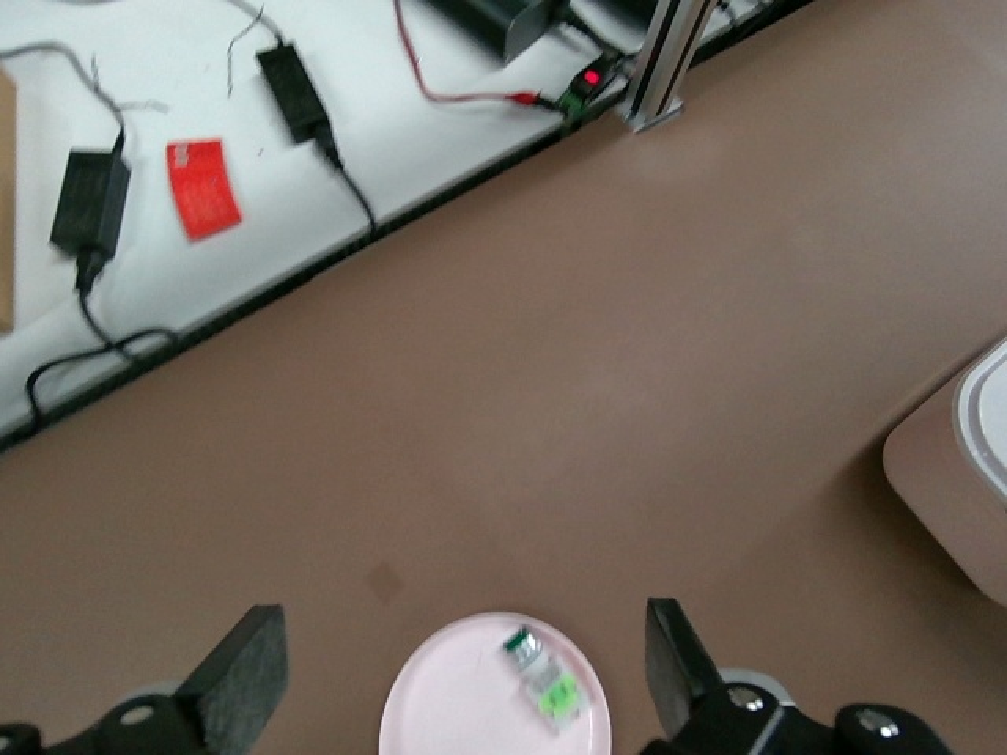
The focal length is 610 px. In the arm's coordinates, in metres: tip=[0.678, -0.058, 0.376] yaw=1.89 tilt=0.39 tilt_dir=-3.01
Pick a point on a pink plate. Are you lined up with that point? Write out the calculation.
Pink plate: pixel (458, 708)
Spot straight below the gripper: (467, 584)
Error right in the picture ≈ -0.007 m
Error up in the picture ≈ -0.098 m
Picture right, in the arm's axes = (cos(yaw), sin(yaw)) = (cos(1.89), sin(1.89)) = (-0.314, 0.949)
Picture up, in the arm's axes = (-sin(yaw), cos(yaw)) = (-0.949, -0.314)
Move = error right * picture right + error up * picture up = -0.007 * (-0.314, 0.949) + (-0.098) * (-0.949, -0.314) = (0.095, 0.024) m
Target = tip + move = (0.678, -0.058) + (0.095, 0.024) = (0.773, -0.034) m
Length of the move = sqrt(0.095^2 + 0.024^2) = 0.098 m
Lined up (within 0.02 m)? 0.098 >= 0.02, so no
